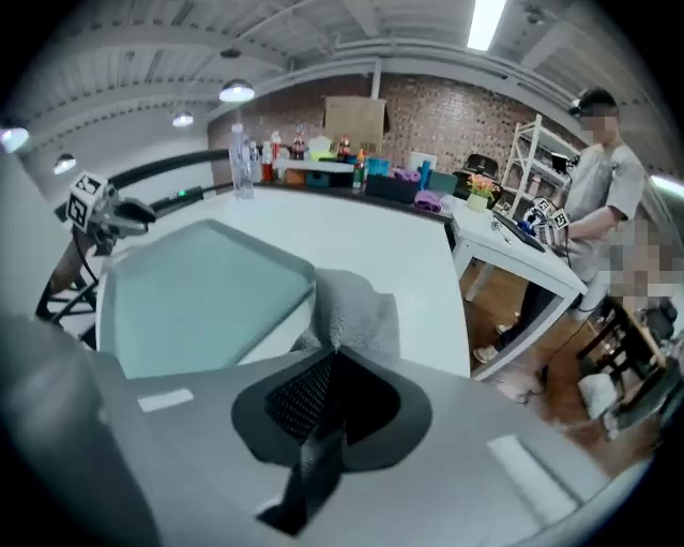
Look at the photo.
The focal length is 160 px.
| depth at the grey textured cloth | 5.3 inches |
